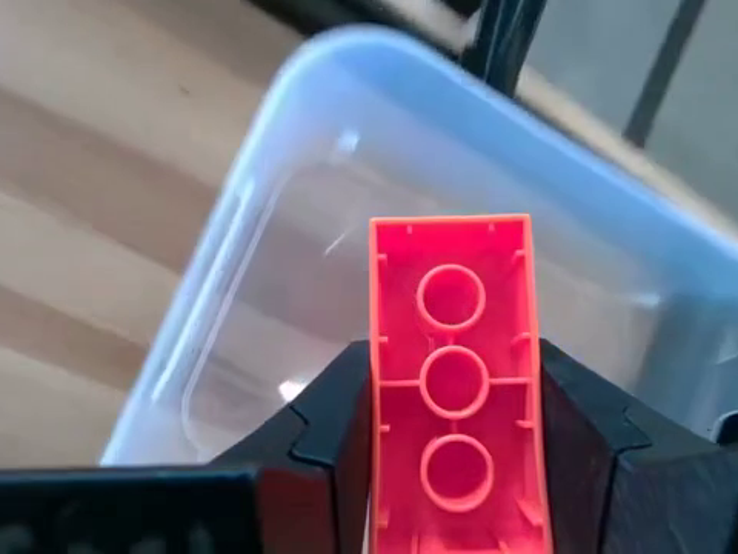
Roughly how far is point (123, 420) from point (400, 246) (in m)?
0.130

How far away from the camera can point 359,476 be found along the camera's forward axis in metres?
0.082

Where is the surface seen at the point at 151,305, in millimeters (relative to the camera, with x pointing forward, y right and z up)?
(175, -75, -10)

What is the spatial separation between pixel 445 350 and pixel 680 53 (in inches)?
52.02

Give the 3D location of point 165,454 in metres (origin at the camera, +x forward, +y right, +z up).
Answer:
(0.178, -0.071, -0.062)

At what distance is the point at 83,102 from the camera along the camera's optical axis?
168 mm

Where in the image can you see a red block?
[452, 383]

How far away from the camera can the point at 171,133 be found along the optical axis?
0.575 ft

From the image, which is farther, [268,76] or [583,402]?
[268,76]

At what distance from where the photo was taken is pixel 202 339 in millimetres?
180

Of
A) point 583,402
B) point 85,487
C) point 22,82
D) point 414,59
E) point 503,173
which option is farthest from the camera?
point 503,173

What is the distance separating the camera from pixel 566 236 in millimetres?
219

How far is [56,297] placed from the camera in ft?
0.549

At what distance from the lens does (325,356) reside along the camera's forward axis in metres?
0.192

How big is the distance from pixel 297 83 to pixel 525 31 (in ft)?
0.325

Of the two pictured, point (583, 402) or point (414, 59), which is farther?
point (414, 59)

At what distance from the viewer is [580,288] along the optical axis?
0.729ft

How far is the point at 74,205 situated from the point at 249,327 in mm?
70
